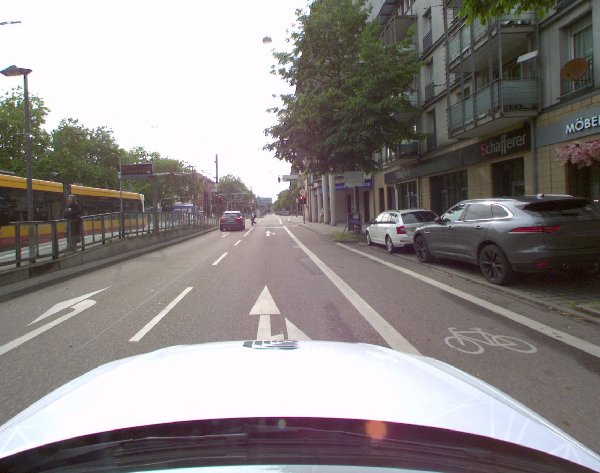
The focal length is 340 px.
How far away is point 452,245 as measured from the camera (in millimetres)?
8349

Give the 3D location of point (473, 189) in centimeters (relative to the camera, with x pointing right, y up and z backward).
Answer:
(756, 212, -1571)

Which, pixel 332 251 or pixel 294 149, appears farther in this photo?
pixel 294 149

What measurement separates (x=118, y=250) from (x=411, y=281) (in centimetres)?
921

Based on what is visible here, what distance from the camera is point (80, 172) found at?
47.5 m

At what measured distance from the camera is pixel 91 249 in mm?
9311

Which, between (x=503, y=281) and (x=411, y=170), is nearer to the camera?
(x=503, y=281)

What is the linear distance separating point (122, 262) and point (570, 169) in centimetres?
1403

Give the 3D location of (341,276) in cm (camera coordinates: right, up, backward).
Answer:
(89, -87, -788)

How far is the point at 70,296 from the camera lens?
5965mm

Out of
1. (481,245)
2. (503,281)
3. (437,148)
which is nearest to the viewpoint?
(503,281)

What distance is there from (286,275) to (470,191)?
37.8 ft

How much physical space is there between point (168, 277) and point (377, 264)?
5.56 metres

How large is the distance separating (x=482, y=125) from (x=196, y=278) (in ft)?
38.2

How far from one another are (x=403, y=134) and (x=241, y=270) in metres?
13.4

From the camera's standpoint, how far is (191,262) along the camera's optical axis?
399 inches

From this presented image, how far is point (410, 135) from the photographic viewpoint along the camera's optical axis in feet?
60.7

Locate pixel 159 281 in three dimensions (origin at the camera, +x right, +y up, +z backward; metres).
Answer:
(-3.17, -0.99, -7.40)

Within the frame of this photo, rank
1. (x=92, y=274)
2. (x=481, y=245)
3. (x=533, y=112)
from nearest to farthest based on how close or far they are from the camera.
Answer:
(x=481, y=245), (x=92, y=274), (x=533, y=112)

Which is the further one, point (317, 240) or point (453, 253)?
point (317, 240)

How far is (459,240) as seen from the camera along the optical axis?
8.07 m

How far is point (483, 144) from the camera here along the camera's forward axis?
14.5 m

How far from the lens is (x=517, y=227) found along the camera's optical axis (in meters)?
6.44
